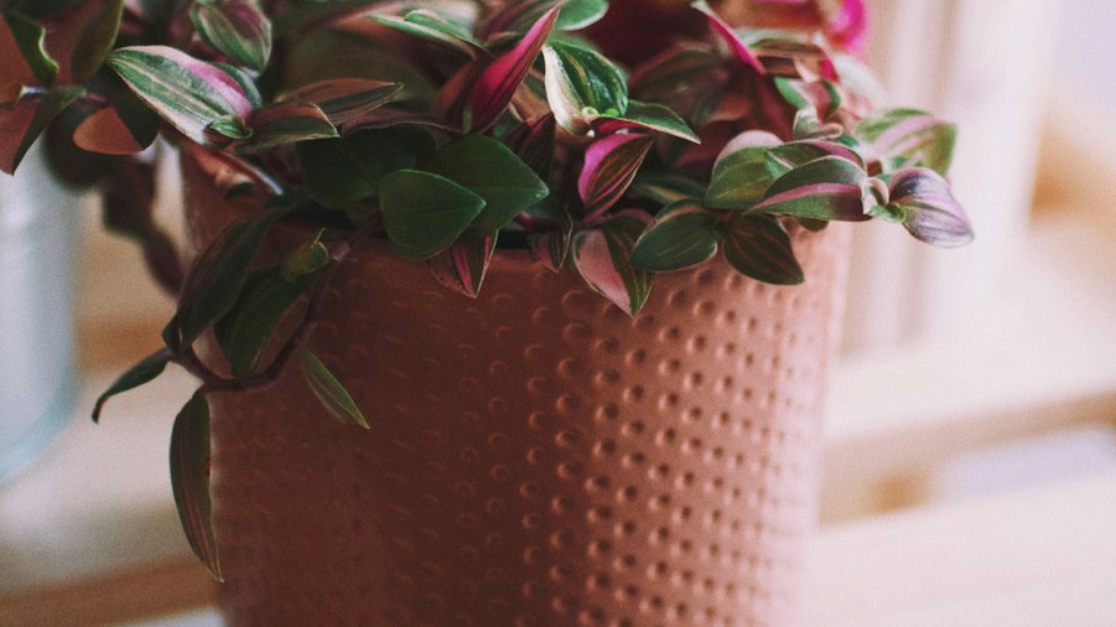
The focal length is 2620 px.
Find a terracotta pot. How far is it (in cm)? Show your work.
Position in the image: (523, 504)
Edges: (222, 587), (820, 425)
Apparent span = sqrt((820 - 222)^2 + (587 - 425)^2) = 620 px
Real span ≈ 12.0 cm
Depth = focal length * real span / apparent span = 2620 * 12.0 / 620 = 50.7 cm
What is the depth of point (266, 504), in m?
0.518
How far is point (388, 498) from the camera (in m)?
0.499
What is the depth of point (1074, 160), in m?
0.819
